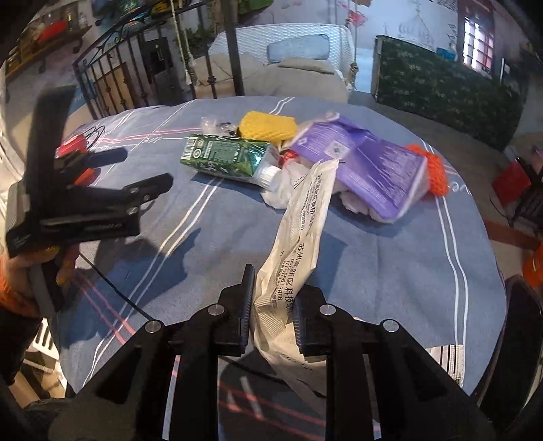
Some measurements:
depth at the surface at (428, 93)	127.9 centimetres
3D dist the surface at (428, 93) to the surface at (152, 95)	220.9 centimetres
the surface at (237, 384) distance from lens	11.6 centimetres
